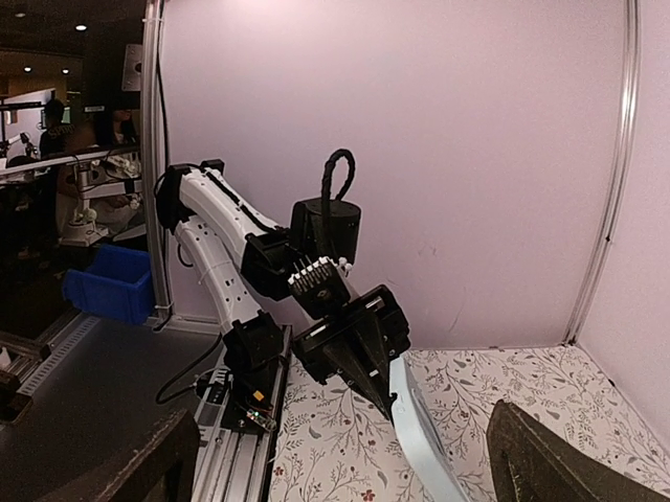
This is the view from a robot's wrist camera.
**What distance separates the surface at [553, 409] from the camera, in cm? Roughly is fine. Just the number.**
54

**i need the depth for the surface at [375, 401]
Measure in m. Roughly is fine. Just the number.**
0.25

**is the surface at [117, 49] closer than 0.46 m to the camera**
no

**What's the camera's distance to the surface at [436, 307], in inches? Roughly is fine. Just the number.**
31

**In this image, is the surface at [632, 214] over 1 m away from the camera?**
no

